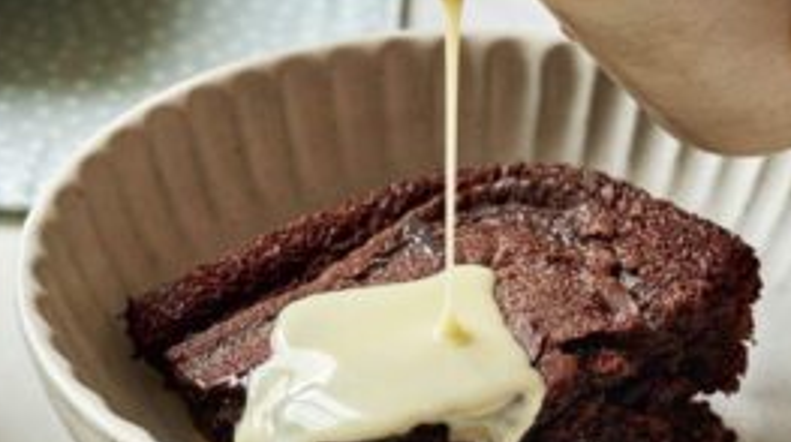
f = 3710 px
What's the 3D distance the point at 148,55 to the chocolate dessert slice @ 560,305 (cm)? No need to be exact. Just about 22 cm.
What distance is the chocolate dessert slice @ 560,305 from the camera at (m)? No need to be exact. Close to 0.65 m.
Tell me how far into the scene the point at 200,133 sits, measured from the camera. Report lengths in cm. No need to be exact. The depth is 72 cm.
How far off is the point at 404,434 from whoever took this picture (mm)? About 626 mm.
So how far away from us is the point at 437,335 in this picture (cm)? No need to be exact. I'd say 64 cm.
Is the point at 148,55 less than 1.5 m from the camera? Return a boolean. true
